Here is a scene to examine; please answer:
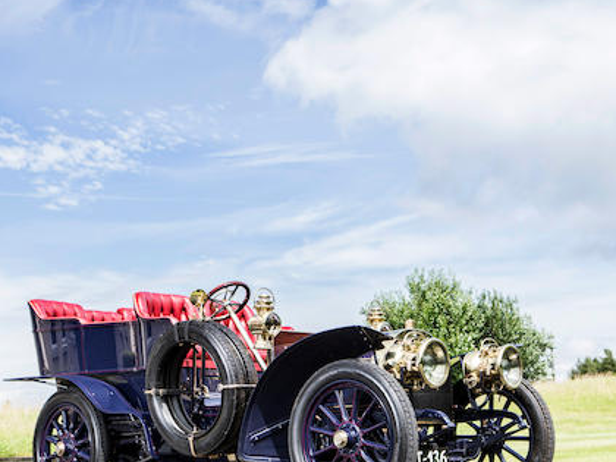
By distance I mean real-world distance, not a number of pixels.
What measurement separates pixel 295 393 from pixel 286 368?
24 centimetres

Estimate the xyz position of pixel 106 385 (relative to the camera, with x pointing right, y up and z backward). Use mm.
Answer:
(-1893, -1446, -9192)

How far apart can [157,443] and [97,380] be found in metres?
0.93

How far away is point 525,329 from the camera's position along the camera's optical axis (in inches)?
2366

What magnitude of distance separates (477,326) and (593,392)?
66.3ft

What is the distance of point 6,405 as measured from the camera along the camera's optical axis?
25.8 meters

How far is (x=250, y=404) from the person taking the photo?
7835 millimetres

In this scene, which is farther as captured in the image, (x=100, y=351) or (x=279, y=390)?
(x=100, y=351)

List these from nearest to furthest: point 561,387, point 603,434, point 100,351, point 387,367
point 387,367, point 100,351, point 603,434, point 561,387

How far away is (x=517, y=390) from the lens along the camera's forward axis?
8.36 meters

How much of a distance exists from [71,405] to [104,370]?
451mm

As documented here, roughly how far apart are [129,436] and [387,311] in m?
45.1

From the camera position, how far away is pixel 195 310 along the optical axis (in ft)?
31.4

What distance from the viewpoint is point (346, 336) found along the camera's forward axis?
7.59 meters

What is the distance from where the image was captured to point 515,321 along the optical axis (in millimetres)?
57418

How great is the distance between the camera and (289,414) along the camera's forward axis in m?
7.89

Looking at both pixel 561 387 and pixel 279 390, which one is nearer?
pixel 279 390

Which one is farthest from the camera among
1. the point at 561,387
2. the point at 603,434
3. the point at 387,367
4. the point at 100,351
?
the point at 561,387

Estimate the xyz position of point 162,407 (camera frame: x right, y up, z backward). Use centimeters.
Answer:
(-128, -154, -857)

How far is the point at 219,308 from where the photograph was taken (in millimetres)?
8971

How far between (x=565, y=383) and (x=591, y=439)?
16543 mm

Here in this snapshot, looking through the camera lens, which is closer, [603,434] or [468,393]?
[468,393]

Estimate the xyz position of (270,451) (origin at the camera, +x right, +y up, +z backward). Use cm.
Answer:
(-30, -176, -784)
